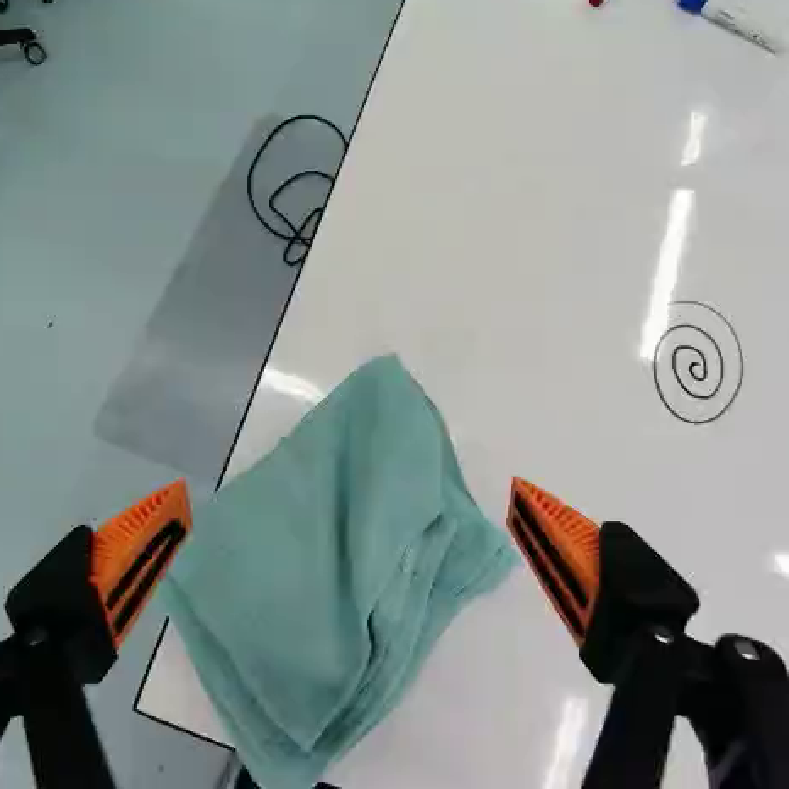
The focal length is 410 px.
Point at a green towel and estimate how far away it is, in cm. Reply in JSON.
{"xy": [315, 584], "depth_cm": 26.4}
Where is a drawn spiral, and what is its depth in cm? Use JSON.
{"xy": [698, 349], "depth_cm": 32.4}
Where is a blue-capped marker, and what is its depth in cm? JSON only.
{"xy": [747, 34], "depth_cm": 39.8}
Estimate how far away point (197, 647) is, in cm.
25.8
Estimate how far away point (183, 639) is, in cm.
26.1
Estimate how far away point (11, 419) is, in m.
1.110
